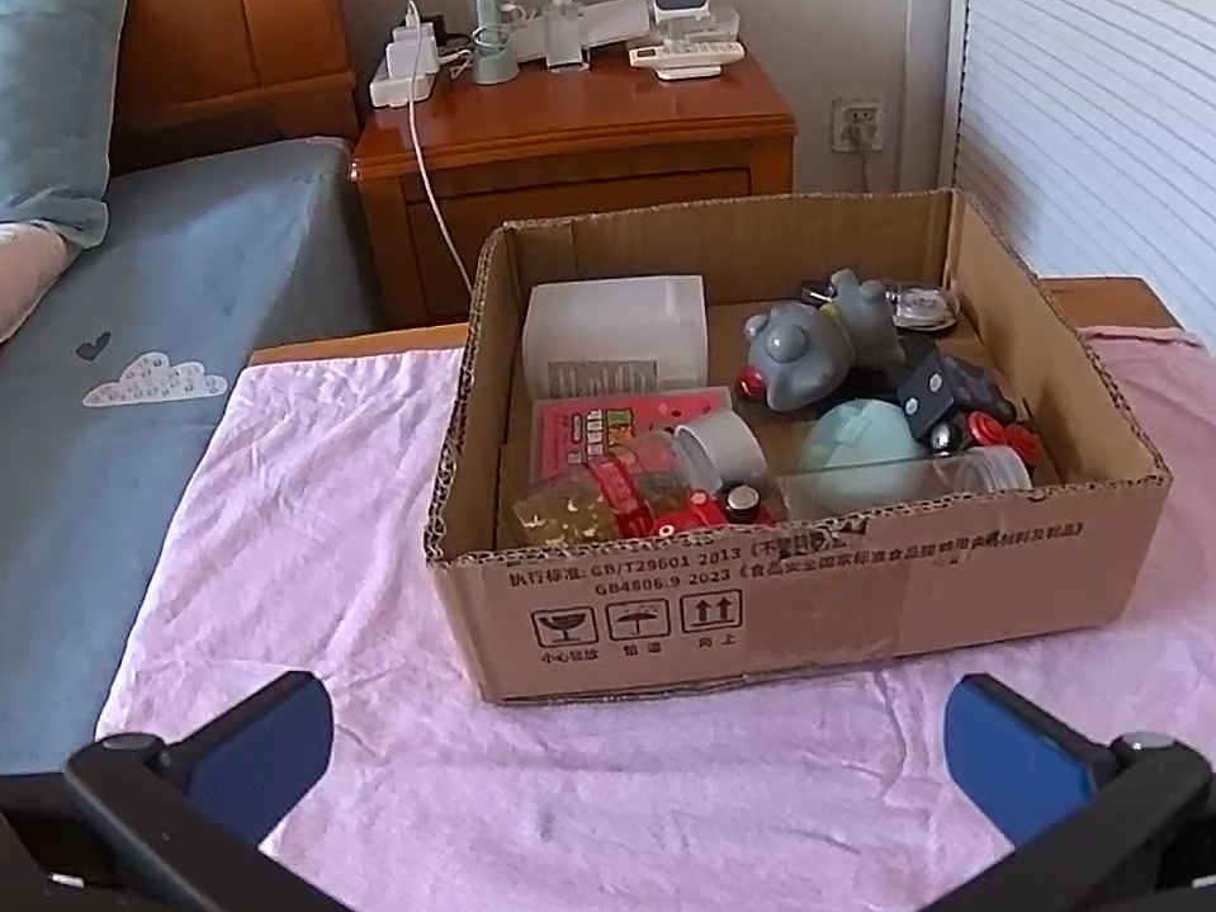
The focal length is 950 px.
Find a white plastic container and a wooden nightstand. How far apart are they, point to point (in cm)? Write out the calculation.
White plastic container: at (632, 335), depth ≈ 41.6 cm
Wooden nightstand: at (588, 141), depth ≈ 93.4 cm
Offset in the image plane ≈ 27.5 cm
Depth offset = 93.4 - 41.6 = 51.8 cm
Distance = sqrt(offset in the image plane^2 + depth offset^2) = sqrt(27.5^2 + 51.8^2) = 58.6 cm
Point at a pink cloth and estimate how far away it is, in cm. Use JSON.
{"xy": [800, 804], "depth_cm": 29.1}
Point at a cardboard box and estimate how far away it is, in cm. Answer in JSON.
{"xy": [729, 604], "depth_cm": 30.0}
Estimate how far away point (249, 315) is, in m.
0.747
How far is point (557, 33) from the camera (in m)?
1.082
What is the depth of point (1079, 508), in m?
0.284
